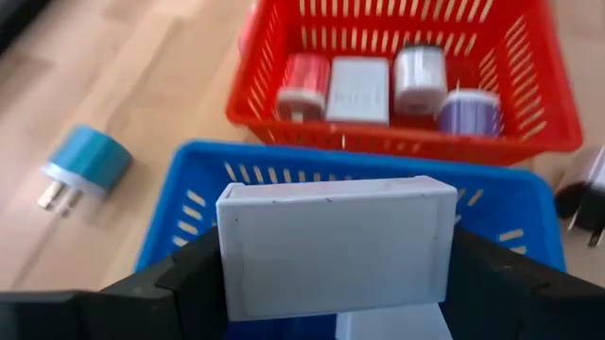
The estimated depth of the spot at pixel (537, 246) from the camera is 11.4 cm.
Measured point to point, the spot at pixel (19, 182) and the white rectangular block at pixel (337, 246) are 23.2 cm apart.
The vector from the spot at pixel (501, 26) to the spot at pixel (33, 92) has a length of 33.2 cm.
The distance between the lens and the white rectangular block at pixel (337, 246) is 7.7 cm.
